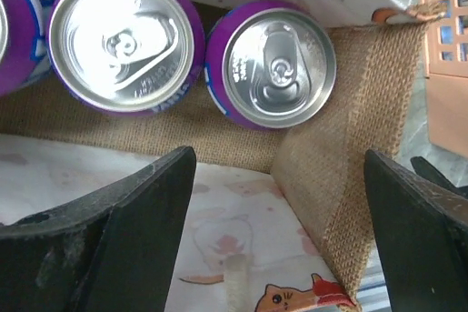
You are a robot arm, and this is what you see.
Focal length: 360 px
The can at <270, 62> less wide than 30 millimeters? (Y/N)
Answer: N
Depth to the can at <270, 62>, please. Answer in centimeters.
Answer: around 15.9 centimeters
